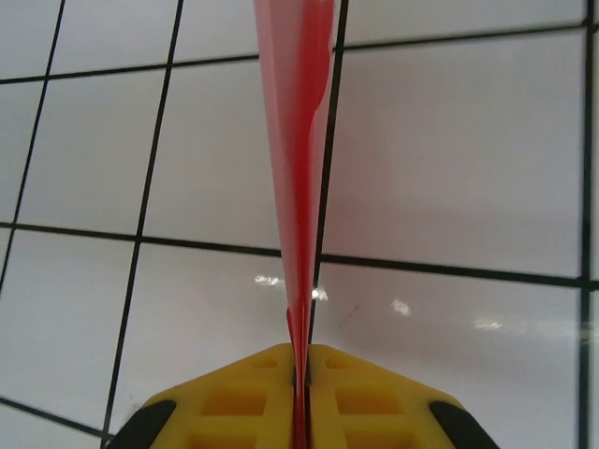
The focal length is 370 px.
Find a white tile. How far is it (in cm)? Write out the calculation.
Pixel: (456, 170)
Edge pixels: (451, 264), (457, 44)
Span in pixels = √((457 − 451)² + (264 − 44)²) = 220 px
True span ≈ 9.5 cm
Distance = focal length × true span / span in pixels = 370 × 9.5 / 220 = 16.0 cm
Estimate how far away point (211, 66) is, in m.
0.201
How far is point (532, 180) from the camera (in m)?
0.141
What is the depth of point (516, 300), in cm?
13.6
